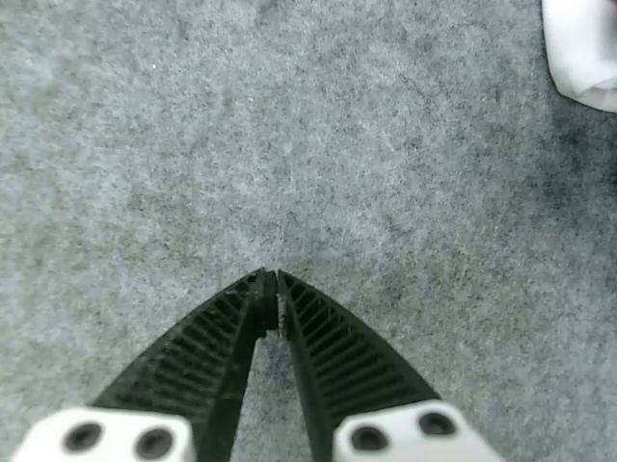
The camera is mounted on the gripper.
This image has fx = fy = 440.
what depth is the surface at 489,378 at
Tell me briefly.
Looks like 14.5 centimeters.

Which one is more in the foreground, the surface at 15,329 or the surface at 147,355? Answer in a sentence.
The closer one is the surface at 147,355.

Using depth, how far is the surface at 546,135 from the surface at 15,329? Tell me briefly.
Just about 18.2 centimeters.

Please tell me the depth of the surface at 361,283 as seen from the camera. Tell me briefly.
Looks like 14.3 centimeters.

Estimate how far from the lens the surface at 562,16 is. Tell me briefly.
About 14.5 centimeters.

